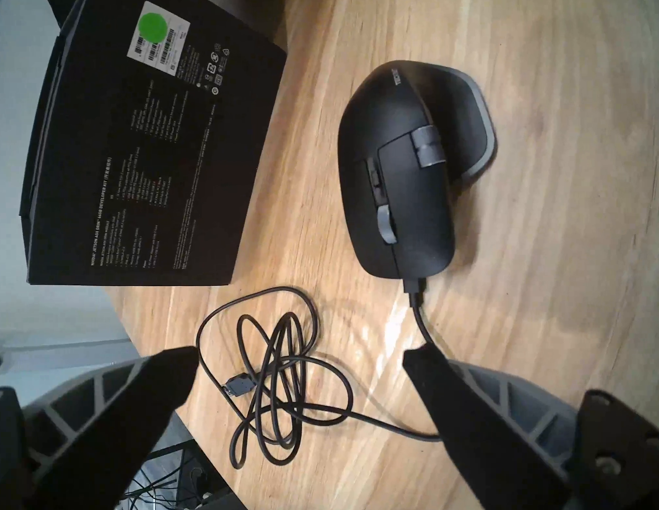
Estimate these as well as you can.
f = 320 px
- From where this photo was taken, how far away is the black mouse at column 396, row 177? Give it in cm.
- 14.6 centimeters
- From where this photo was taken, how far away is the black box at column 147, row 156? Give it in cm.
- 19.3 centimeters
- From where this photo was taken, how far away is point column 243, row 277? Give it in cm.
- 26.9 centimeters
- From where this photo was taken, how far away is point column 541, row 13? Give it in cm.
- 14.2 centimeters
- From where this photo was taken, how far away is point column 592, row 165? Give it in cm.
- 13.1 centimeters
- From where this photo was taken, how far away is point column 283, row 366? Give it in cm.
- 22.4 centimeters
